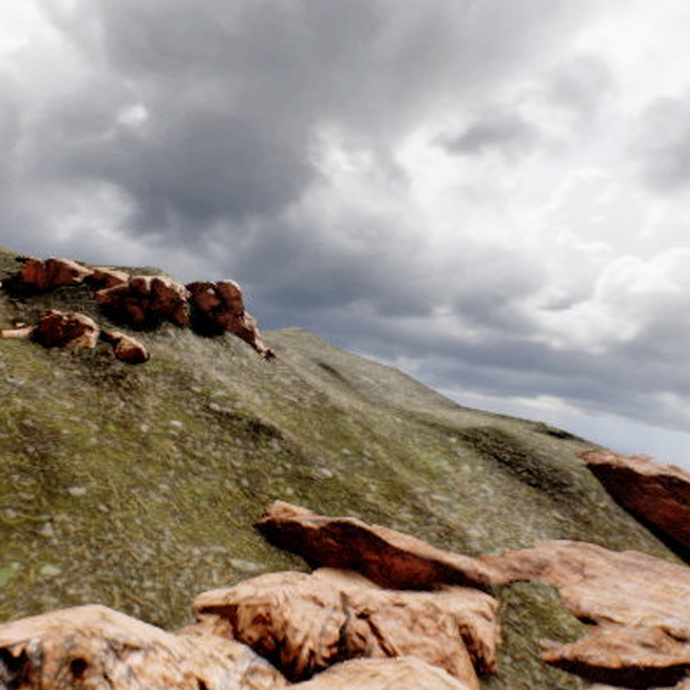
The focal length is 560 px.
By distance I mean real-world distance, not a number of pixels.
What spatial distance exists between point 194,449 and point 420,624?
74.2 ft

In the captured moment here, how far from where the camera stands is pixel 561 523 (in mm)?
62860

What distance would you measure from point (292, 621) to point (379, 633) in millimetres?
6010

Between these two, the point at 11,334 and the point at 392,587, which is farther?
the point at 11,334

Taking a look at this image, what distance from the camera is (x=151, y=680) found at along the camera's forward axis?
21282 mm

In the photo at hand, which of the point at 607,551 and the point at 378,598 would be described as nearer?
the point at 378,598

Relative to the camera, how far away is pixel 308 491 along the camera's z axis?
1948 inches

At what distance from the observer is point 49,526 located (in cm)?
3260

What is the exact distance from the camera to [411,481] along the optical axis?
58.6 m

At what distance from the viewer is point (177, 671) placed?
23.0 meters

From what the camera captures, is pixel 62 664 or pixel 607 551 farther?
pixel 607 551

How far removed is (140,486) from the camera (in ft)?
131

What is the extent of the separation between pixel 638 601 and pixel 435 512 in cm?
1624

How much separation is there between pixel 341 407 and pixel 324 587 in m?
35.5

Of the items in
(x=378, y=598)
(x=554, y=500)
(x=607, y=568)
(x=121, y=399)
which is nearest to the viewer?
(x=378, y=598)

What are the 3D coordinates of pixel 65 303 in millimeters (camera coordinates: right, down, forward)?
(-32998, -4866, 62170)

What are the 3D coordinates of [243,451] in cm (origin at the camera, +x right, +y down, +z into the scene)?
(-946, 958, 5111)

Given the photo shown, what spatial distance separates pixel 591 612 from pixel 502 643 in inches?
389

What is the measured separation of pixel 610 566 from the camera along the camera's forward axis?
54.5m

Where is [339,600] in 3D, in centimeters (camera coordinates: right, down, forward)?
(-56, 1484, 3452)

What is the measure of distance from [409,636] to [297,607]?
7.18 metres

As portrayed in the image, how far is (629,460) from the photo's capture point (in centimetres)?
8530

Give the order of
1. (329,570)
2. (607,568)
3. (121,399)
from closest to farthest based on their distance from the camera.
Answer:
(329,570)
(121,399)
(607,568)
